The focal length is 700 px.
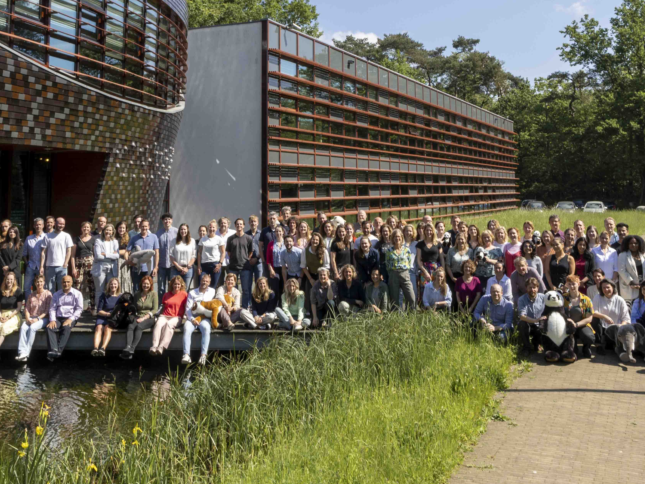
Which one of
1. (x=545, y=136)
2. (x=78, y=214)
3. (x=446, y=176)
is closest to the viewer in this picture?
(x=78, y=214)

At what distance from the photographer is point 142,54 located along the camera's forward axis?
13.4 m

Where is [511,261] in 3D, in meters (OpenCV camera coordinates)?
(2.74, 0.29, 10.20)

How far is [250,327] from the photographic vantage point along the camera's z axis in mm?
10513

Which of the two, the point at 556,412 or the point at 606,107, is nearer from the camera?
the point at 556,412

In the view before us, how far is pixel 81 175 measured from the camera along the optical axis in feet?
44.6

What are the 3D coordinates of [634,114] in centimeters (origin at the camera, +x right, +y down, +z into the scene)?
(2086, -854, 4715)

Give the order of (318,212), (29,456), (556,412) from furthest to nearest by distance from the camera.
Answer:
(318,212) > (556,412) > (29,456)

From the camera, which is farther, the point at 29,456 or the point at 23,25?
the point at 23,25

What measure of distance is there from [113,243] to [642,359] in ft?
25.4

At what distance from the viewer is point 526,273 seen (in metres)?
9.45

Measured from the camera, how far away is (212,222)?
1090cm

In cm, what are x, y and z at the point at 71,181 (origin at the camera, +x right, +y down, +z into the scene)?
(-492, -118, 1366)

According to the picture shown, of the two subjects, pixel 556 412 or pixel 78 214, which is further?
pixel 78 214

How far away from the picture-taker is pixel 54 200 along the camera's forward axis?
1370cm

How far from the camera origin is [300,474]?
479 centimetres

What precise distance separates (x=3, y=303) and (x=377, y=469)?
283 inches

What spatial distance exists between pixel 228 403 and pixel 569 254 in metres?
5.74

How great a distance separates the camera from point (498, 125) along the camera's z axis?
42148 mm

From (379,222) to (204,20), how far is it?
3037cm

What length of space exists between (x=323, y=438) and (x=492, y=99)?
67982mm

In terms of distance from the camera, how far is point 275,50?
17843 millimetres

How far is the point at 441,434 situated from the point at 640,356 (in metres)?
4.52
